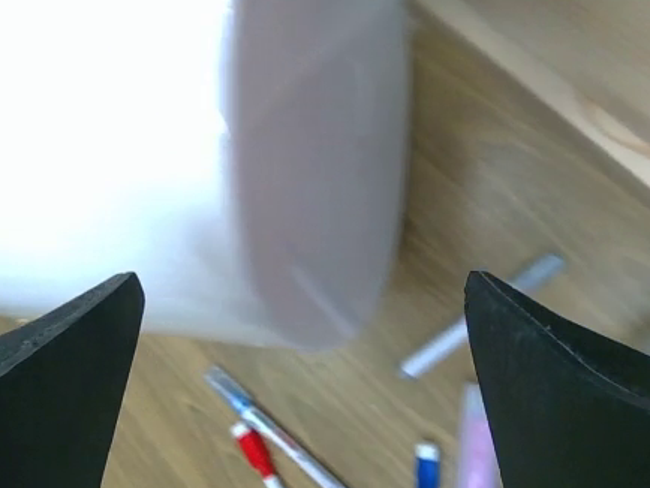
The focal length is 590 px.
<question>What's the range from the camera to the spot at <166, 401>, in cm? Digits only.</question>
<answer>45</answer>
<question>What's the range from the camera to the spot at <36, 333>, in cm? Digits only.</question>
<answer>10</answer>
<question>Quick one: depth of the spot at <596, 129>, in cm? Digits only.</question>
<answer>30</answer>
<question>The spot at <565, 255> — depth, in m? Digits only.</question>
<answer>0.35</answer>
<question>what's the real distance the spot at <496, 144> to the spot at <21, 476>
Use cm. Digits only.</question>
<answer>33</answer>
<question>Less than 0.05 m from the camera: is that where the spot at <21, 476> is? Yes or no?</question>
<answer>No.</answer>
